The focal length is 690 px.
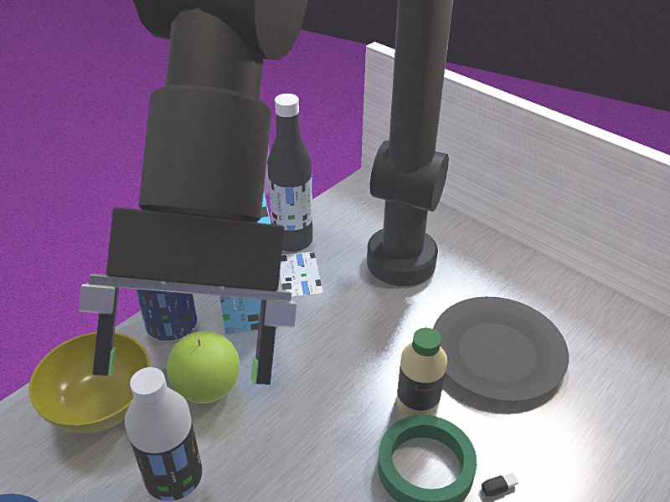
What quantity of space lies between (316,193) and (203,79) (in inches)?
90.22

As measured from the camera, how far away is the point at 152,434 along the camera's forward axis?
620mm

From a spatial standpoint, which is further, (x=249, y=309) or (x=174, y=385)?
(x=249, y=309)

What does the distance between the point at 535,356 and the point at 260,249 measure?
544 millimetres

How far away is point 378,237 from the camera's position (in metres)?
0.97

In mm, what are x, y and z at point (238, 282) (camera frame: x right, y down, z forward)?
(-57, 19, 408)

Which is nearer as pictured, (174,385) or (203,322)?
(174,385)

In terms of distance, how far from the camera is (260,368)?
0.42 m

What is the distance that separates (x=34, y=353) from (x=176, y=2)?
191.2cm

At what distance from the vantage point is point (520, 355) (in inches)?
33.54

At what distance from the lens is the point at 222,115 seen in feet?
1.27

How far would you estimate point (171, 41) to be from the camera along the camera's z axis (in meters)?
0.41

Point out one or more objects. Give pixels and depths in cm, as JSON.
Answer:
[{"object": "bottle", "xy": [163, 439], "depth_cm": 62.4}, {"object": "bowl", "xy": [82, 391], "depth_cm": 80.5}]

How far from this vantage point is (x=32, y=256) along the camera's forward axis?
2.40 metres

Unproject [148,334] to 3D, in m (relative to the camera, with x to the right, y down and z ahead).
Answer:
(-0.236, 0.106, 0.871)

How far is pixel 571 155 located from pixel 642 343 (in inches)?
10.11

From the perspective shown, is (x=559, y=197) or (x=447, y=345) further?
(x=559, y=197)

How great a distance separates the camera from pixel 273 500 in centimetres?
70.9
